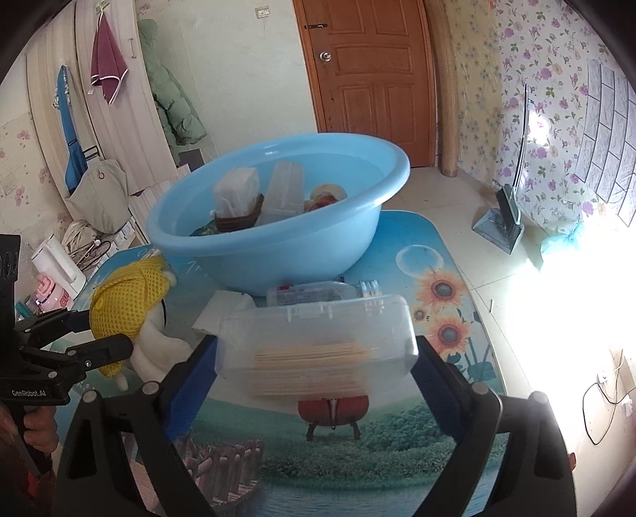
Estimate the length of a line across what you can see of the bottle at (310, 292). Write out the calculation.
True size ≈ 8.2 cm
Edge pixels: (266, 297), (379, 286)
Size in pixels = sqrt((379 - 266)^2 + (297 - 286)^2) = 114 px
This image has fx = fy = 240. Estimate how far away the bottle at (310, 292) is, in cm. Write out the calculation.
Depth = focal length * true size / size in pixels = 240 * 8.2 / 114 = 17.3 cm
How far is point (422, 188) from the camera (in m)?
1.418
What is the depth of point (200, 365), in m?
0.086
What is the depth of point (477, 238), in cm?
101.9
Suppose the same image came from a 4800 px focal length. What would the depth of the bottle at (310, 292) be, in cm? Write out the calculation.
Depth = focal length * true size / size in pixels = 4800 * 8.2 / 114 = 345.3 cm
